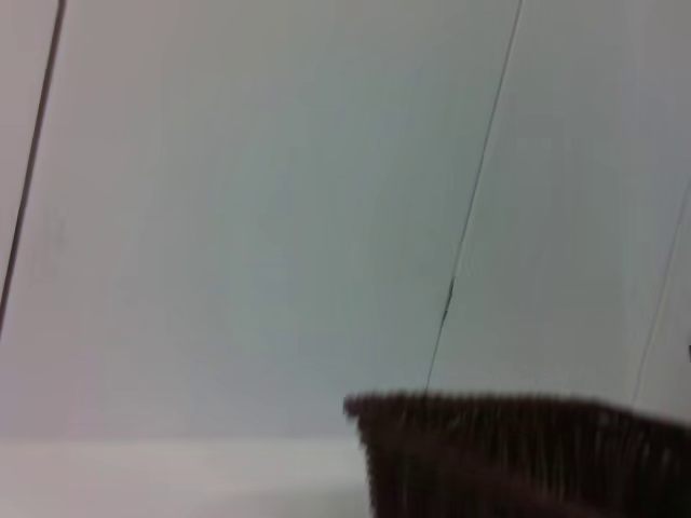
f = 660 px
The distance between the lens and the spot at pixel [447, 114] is 0.615 metres.
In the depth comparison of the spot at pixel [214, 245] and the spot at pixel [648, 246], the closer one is the spot at pixel [214, 245].
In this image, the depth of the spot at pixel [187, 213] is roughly 0.520 metres.
